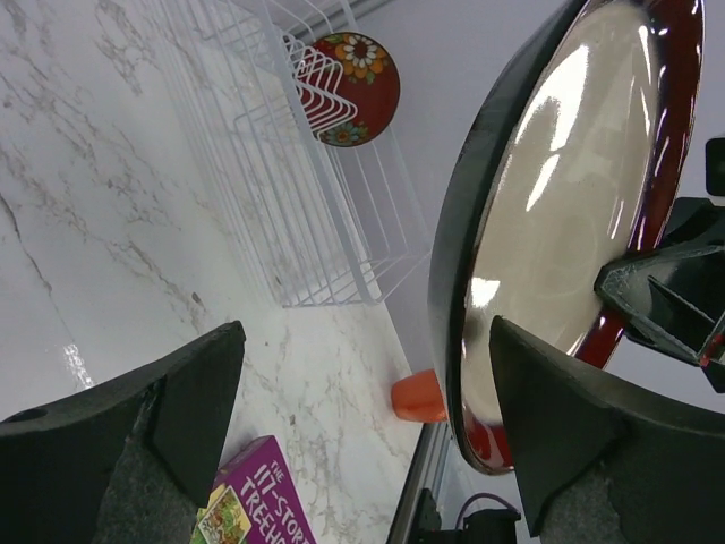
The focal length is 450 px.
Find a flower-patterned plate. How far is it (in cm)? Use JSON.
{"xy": [370, 79], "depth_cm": 63.6}
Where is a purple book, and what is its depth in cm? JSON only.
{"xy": [255, 509], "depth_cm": 34.2}
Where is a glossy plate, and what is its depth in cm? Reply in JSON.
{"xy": [564, 180], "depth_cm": 17.4}
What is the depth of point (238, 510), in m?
0.328
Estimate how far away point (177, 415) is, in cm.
9.8
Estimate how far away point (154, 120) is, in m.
0.393
